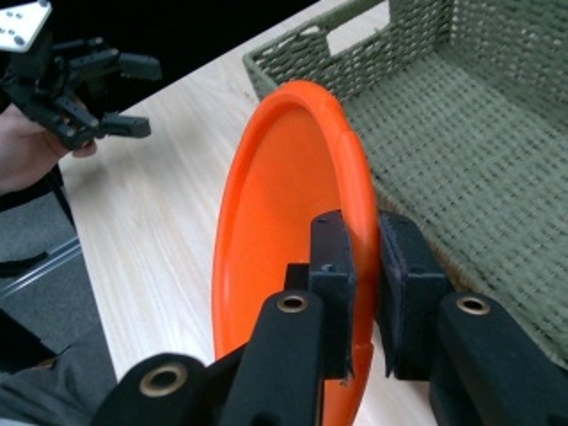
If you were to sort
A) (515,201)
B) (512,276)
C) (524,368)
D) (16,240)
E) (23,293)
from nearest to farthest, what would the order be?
(524,368)
(512,276)
(515,201)
(23,293)
(16,240)

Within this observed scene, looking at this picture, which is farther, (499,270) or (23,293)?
(23,293)

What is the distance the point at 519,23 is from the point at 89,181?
53.5cm

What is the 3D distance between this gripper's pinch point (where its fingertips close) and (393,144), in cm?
31.8

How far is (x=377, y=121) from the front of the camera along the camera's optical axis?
1.401 feet

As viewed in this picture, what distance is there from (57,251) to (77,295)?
8.48 inches

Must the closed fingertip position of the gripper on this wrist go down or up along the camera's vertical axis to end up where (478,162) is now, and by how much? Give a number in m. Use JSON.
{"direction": "up", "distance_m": 0.056}

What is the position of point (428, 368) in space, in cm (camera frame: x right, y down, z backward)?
(2.9, 3.1, -7.4)

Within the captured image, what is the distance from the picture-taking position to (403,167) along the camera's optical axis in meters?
0.383

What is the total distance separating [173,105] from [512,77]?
1.454ft

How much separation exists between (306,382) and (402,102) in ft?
1.413

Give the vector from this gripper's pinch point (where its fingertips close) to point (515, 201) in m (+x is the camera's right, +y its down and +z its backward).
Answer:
(0.189, -0.017, -0.217)

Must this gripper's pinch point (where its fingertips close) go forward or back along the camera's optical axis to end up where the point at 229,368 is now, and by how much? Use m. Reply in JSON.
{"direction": "back", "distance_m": 0.045}

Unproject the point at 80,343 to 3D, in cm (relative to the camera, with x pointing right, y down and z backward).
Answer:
(-25.9, 16.8, -52.0)

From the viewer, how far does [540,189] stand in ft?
1.072

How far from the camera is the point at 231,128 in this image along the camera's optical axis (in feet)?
1.654

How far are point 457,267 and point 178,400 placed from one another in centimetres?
17.9

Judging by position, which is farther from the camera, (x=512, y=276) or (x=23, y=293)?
(x=23, y=293)

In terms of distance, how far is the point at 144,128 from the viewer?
1.296ft

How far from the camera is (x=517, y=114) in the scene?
37.7 cm

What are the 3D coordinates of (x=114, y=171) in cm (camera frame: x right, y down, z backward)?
(-21.9, -5.4, -52.5)

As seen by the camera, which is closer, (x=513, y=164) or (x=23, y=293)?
(x=513, y=164)

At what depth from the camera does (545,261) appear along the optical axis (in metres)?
0.292

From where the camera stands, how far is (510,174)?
0.344m

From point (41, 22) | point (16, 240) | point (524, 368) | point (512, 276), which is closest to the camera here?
point (524, 368)

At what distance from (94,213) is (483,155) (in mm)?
447

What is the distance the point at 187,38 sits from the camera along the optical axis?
0.912 metres
